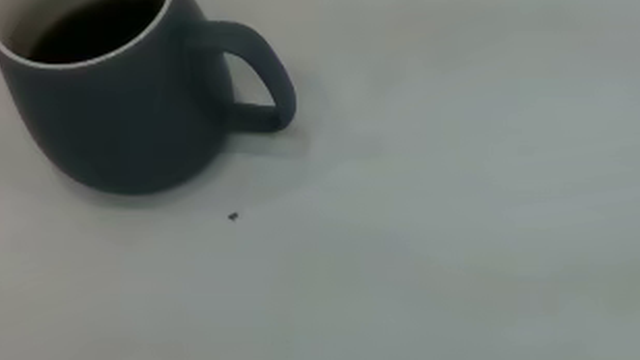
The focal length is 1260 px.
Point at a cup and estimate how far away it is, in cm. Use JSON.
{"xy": [114, 114], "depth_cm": 55.7}
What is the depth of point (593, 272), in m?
0.572
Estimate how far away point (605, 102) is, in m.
0.619
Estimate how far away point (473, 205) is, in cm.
59.3
